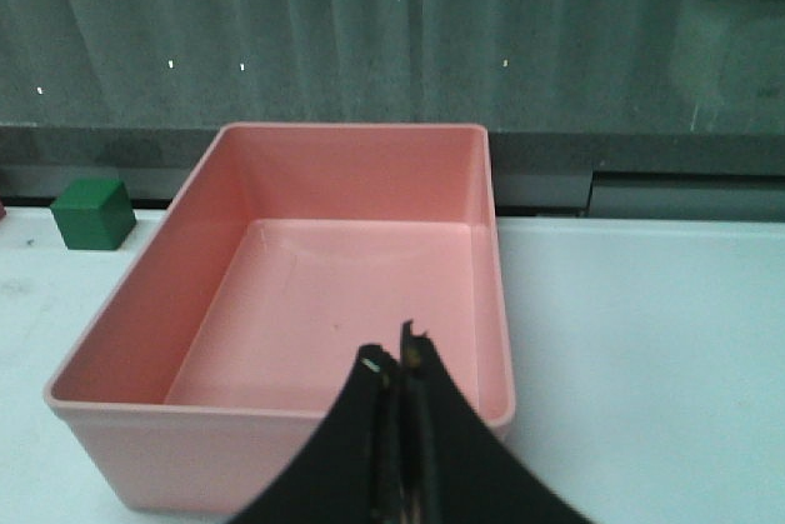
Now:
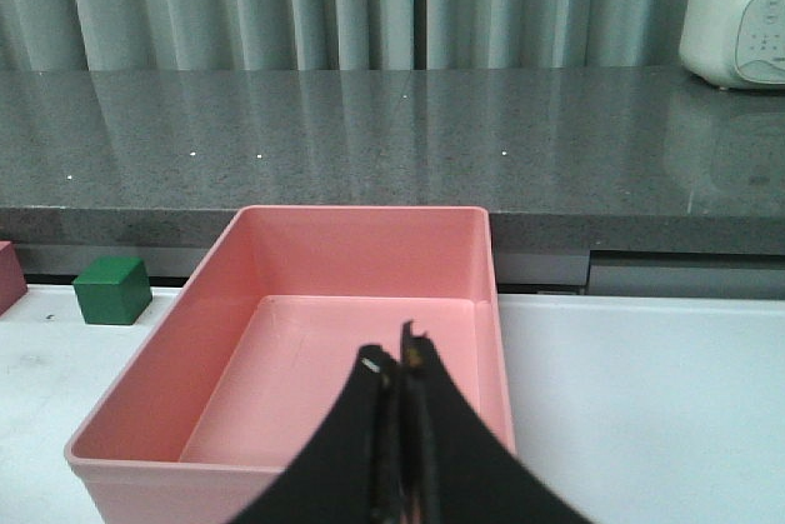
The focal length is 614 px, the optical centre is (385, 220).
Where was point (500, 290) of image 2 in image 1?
[499, 214]
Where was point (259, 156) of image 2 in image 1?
[242, 67]
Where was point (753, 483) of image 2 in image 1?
[750, 412]
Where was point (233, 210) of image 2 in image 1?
[215, 129]
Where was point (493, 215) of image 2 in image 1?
[492, 134]
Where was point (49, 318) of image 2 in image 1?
[29, 243]
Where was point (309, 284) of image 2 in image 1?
[299, 207]
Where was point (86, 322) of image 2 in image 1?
[68, 247]
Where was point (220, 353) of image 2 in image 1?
[208, 281]
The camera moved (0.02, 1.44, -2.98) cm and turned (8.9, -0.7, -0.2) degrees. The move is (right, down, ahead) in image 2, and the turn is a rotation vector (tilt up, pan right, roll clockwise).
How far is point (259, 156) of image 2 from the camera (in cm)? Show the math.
In image 1: (242, 67)
Lens distortion: small
With the camera's turn undone = (242, 67) rotated by (-8.9, 0.7, 0.2) degrees = (254, 165)
Disparity in y = 165 - 156 = 9 px, too small to triangulate
Estimated depth ≈ 76.2 cm
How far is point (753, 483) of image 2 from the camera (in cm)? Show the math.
In image 1: (750, 412)
Lens distortion: small
With the camera's turn undone = (750, 412) rotated by (-8.9, 0.7, 0.2) degrees = (783, 526)
Disparity in y = 526 - 483 = 43 px
Pixels from centre = 526 - 220 = 306 px
Depth = (focal length * move down - pixels from centre * move ahead) / disparity = (614 * 1.44 - 306 * (-2.98)) / 43 = (884.16 - (-911.88)) / 43 = 1796.04 / 43 = 41.8 cm
